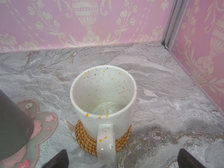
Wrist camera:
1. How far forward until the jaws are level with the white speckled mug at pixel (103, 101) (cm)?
14.0 cm.
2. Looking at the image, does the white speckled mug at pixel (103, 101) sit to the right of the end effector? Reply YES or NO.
NO.
